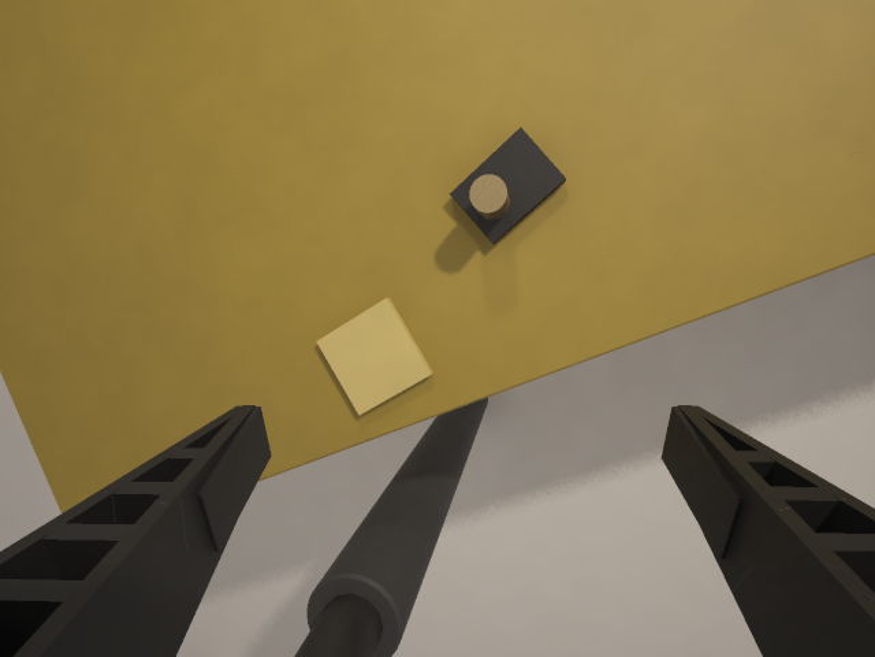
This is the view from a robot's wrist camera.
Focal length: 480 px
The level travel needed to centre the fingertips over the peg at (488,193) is 10 cm.
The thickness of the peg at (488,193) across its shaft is 3 cm.
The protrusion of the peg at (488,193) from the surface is 4 cm.
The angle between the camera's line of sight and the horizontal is 78 deg.
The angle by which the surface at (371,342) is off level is 0 deg.
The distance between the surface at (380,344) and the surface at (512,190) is 16 cm.
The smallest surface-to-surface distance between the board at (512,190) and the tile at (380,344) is 10 cm.
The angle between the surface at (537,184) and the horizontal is 0 deg.
